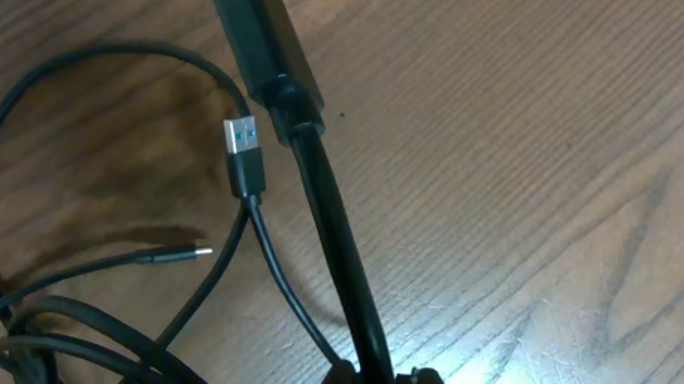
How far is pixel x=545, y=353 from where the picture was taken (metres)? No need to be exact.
0.25 metres

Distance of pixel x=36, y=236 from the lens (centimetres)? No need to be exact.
23 centimetres

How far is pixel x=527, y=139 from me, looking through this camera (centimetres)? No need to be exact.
26 centimetres

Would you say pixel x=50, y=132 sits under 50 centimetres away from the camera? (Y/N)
Y

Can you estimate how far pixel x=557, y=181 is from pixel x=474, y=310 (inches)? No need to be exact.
3 inches

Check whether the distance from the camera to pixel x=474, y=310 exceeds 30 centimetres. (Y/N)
N

